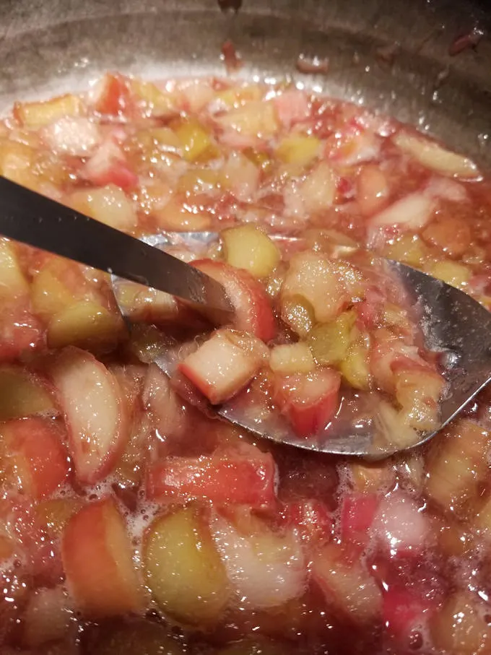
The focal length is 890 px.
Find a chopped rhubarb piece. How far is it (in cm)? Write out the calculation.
Pixel: (90, 413)
Edge pixels: (77, 348), (103, 476)
Size in the image = √((103 - 77)² + (476 - 348)²) = 131 px
True size ≈ 2.9 cm
Distance from the camera = focal length × true size / size in the image = 890 × 2.9 / 131 = 19.7 cm
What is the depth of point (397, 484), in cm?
20.1
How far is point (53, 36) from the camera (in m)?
0.258
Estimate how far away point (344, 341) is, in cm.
20.1
